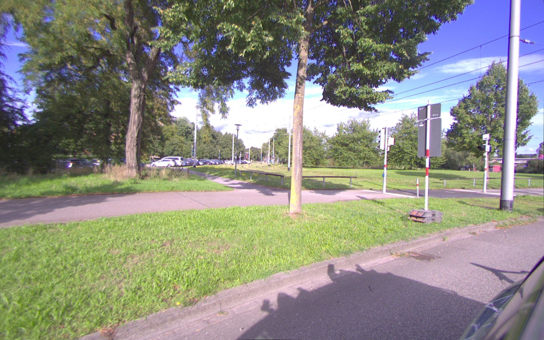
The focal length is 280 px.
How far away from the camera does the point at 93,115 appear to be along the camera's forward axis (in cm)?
1717

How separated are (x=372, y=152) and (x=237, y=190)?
4265 cm

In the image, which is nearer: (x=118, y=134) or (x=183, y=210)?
(x=183, y=210)

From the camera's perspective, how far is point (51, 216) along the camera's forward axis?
648cm

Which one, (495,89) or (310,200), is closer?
(310,200)

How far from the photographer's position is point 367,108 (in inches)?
303

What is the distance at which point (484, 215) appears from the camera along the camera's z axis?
7868 millimetres

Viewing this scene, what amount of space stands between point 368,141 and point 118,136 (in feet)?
144

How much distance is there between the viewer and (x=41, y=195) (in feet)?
29.2

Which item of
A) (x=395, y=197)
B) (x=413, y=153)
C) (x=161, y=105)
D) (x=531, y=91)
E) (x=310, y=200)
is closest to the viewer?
(x=310, y=200)

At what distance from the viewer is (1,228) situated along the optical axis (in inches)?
206

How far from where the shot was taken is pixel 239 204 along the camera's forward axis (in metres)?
9.07

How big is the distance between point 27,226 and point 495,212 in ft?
38.6

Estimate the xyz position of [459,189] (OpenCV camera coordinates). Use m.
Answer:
(12.67, 1.45, 18.67)

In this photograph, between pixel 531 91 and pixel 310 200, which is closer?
pixel 310 200

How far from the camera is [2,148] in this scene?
1616 cm

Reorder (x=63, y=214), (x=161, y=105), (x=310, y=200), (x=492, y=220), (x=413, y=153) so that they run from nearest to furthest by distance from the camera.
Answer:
(x=63, y=214)
(x=492, y=220)
(x=310, y=200)
(x=161, y=105)
(x=413, y=153)

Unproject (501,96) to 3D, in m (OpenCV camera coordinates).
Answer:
(18.23, -5.27, 22.03)

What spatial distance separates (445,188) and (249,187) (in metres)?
14.1

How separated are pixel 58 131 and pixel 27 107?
1.96 metres

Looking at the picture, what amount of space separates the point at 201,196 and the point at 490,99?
76.5 feet

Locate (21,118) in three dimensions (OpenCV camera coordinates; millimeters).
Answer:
(-14457, -2701, 16487)

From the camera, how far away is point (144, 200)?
899 centimetres
